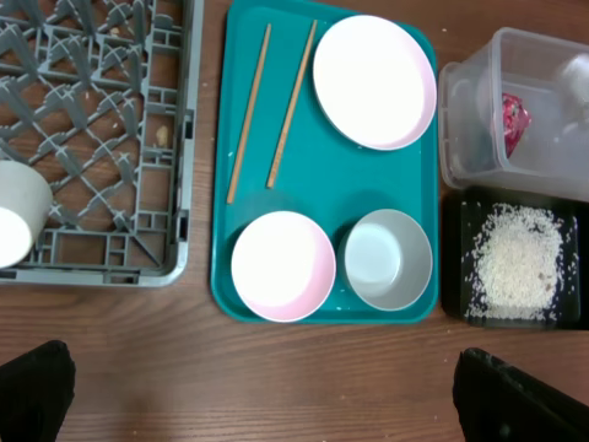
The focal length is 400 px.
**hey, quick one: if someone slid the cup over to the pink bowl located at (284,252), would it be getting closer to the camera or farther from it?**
Farther.

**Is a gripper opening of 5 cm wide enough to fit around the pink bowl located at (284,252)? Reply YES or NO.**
NO.

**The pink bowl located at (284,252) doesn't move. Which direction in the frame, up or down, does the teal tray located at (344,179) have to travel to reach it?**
Down.

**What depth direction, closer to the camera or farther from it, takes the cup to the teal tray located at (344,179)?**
Farther.

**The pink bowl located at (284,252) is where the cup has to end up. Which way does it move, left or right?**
Right.

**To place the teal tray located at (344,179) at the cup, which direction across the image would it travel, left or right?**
Left.

